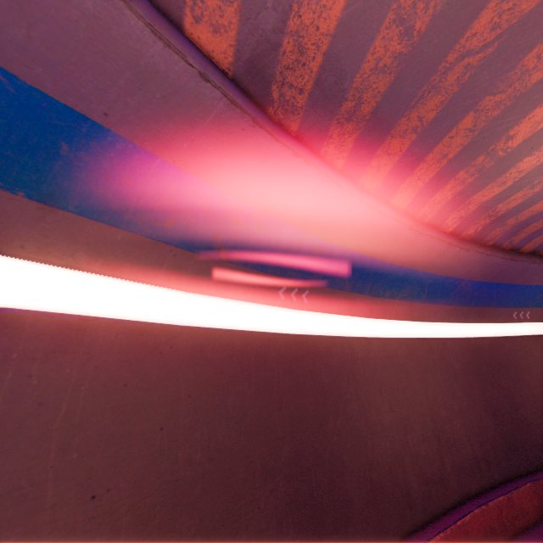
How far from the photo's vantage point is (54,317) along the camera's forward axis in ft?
14.6

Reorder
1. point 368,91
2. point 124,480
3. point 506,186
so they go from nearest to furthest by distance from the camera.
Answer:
point 124,480 < point 368,91 < point 506,186

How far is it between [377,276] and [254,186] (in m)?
7.05

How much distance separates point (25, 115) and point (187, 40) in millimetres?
2645

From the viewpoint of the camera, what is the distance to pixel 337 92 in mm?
5652

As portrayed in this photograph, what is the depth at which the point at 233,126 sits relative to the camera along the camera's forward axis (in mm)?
5121

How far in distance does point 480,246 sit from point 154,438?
573 inches

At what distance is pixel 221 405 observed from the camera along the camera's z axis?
20.7 ft

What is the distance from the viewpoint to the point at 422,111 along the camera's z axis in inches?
251

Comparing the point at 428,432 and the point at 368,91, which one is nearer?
the point at 368,91

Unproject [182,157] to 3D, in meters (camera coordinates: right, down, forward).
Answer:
(-1.69, -2.18, 5.18)

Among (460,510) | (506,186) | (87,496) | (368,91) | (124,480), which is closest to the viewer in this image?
(87,496)

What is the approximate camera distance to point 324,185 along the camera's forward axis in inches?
275

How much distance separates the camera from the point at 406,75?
18.2 ft

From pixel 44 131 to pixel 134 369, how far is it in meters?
4.20

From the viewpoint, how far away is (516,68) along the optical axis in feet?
18.7

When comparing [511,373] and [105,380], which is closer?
[105,380]

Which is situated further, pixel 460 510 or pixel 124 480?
pixel 460 510

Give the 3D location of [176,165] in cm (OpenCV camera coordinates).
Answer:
(-183, -205, 526)

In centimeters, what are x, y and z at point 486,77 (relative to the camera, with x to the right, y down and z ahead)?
(460, -414, 580)

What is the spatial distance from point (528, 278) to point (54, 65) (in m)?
21.0

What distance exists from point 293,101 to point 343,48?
120 centimetres

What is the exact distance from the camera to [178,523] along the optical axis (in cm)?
499
